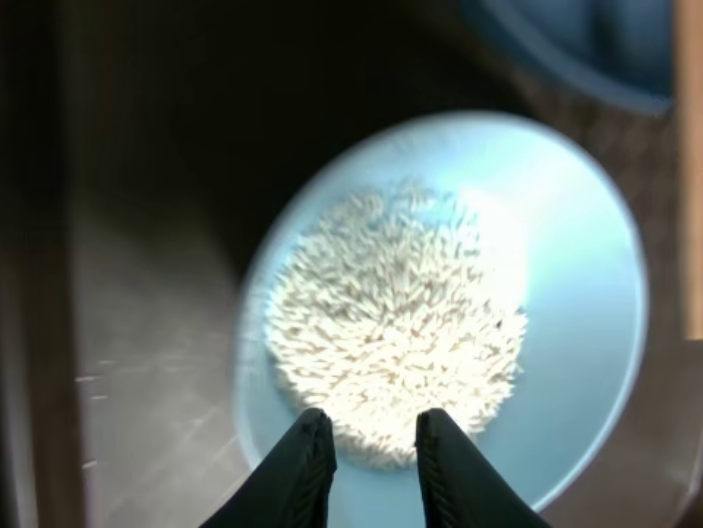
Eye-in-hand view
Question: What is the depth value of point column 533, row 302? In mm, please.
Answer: approximately 158 mm

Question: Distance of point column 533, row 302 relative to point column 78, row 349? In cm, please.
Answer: approximately 14.2 cm

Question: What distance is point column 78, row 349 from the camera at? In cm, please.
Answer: approximately 14.0 cm

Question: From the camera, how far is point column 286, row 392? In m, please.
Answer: approximately 0.145 m

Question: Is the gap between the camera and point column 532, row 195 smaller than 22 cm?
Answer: yes

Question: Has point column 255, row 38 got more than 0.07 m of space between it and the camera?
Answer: yes

